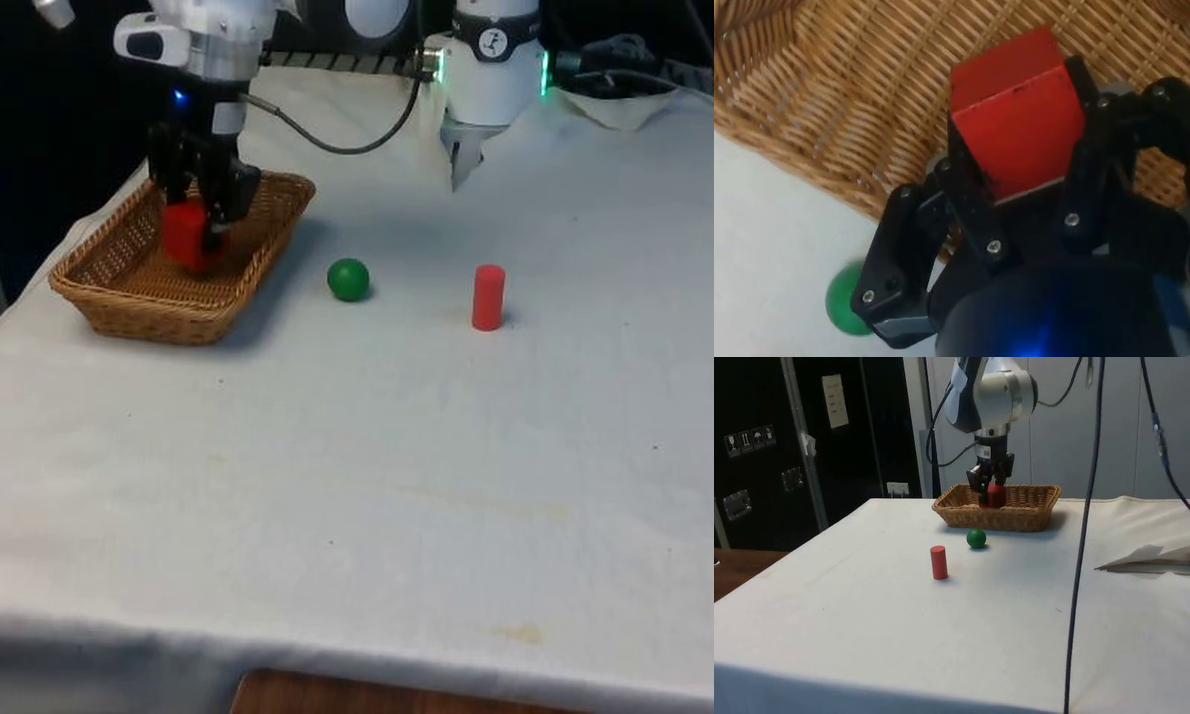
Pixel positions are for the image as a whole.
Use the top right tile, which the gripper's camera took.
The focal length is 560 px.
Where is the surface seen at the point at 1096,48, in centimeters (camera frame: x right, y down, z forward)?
(7.3, -6.6, 28.9)

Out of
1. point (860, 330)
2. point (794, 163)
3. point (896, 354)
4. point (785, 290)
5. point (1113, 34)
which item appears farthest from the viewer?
point (896, 354)

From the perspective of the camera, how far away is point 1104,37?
287 millimetres

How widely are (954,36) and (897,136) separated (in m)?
0.058

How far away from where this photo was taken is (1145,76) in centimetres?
29.8

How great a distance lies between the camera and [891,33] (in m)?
0.283

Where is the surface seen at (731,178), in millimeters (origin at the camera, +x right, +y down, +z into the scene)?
(-127, 0, 330)

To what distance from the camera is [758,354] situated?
15.40 inches

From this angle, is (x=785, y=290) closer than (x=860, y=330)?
No

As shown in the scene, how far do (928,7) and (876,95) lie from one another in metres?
0.052

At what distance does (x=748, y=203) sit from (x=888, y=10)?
14.5 centimetres

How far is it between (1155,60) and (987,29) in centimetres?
8.9

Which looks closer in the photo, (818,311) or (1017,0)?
(1017,0)

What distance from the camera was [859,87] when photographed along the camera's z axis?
0.295 meters

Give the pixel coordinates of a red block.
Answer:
[1017, 114]

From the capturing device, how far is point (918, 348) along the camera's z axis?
39.6cm

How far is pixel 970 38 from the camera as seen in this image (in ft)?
0.932

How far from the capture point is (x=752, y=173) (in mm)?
329
